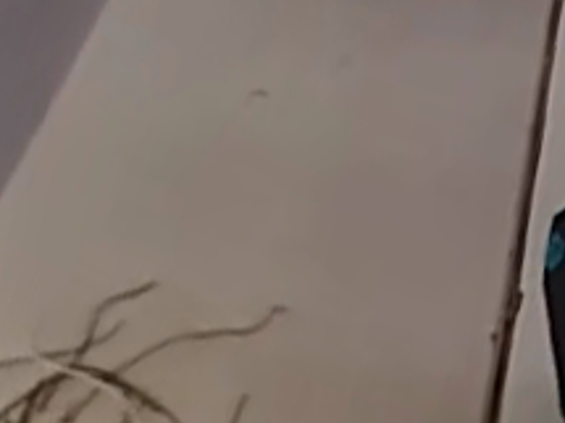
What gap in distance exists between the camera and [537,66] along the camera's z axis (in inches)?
14.74

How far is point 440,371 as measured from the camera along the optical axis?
12.93 inches

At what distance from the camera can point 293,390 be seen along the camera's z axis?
0.32 metres

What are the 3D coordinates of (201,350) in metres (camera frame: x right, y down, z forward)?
(-0.017, 0.029, 0.329)

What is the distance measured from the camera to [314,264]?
1.131 ft

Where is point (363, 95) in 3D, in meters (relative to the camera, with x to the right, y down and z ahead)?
(0.019, -0.028, 0.372)

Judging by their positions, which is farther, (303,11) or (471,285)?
(303,11)

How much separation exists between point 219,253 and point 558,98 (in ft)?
0.30

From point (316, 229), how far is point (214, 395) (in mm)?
48

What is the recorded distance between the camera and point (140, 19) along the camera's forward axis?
361 millimetres

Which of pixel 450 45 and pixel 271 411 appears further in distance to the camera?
pixel 450 45

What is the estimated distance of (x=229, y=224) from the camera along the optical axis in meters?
0.35

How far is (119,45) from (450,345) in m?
0.10

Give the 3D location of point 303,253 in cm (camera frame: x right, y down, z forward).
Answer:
(0.5, 0.9, 34.5)

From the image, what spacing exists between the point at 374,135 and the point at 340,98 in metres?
0.01

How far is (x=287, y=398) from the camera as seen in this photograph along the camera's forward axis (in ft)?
1.06

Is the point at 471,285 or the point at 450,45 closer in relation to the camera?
the point at 471,285

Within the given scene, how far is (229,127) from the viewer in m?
0.36

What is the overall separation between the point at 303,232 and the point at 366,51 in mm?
57

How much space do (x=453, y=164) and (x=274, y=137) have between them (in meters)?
0.04

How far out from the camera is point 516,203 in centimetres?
35.2
